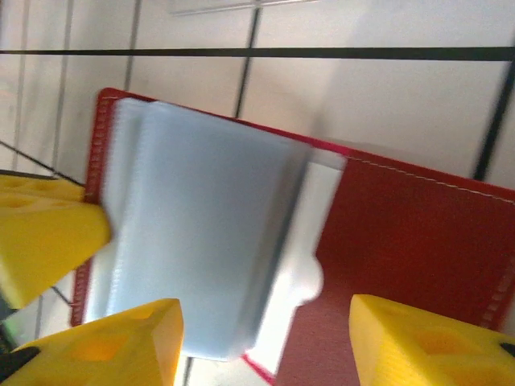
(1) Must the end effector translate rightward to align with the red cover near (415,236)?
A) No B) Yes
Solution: B)
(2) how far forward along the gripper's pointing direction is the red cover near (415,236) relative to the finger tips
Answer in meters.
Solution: 0.016m.
